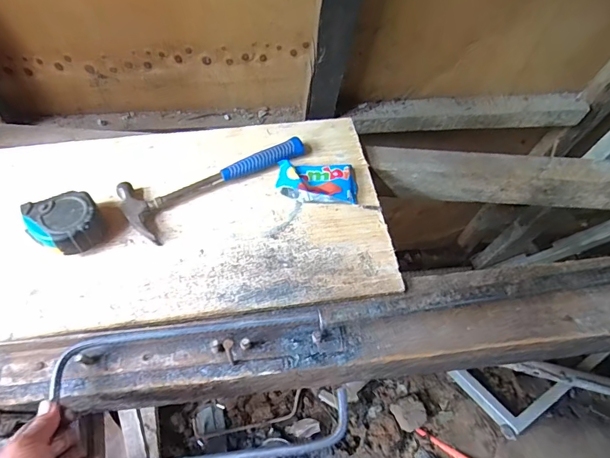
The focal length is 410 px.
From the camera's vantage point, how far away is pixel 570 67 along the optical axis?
95.0 cm

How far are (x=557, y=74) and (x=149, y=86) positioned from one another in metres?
0.881

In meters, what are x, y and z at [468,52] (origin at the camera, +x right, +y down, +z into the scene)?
(0.333, -0.359, 0.870)

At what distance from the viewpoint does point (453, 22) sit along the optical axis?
30.71 inches

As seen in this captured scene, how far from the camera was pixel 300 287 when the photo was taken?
51.0 centimetres

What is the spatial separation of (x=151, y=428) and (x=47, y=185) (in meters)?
0.824

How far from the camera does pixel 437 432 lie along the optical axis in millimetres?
1193

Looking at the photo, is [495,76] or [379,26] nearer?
[379,26]

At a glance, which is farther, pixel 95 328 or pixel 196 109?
pixel 196 109

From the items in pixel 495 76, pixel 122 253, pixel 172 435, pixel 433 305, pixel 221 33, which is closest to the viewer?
pixel 433 305

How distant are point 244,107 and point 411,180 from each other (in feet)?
1.246

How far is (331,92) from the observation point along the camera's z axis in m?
0.787

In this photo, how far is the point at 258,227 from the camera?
0.553 meters

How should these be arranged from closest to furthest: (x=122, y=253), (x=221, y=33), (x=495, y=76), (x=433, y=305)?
(x=433, y=305) → (x=122, y=253) → (x=221, y=33) → (x=495, y=76)

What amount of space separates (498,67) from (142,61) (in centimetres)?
73.0

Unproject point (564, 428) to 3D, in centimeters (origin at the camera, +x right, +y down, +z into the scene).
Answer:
(75.2, 57.7, 118.8)

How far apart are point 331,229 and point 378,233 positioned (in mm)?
64

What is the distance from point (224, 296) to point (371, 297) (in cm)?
18.5

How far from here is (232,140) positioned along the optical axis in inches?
25.11

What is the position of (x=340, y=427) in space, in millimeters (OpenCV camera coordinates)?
(35, 197, 401)

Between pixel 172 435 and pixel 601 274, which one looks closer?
pixel 601 274

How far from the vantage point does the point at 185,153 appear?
62.4 centimetres

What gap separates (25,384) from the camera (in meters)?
0.437
